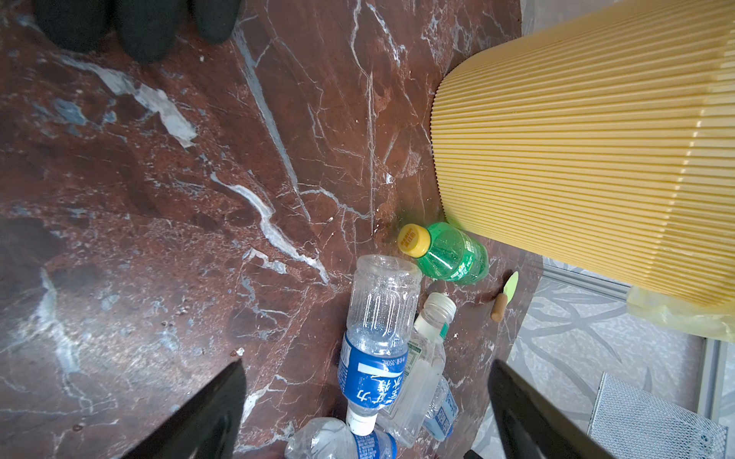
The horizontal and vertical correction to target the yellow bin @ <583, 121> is 16.6 cm to the right and 6.8 cm up.
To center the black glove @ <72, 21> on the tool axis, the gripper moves 11.5 cm to the left and 11.1 cm up.
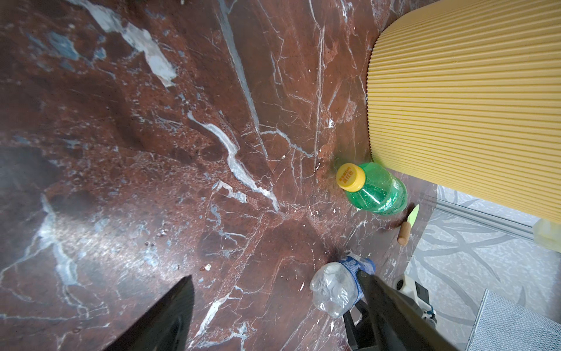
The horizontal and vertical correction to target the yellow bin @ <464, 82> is 18.0 cm to the right and 7.7 cm up.
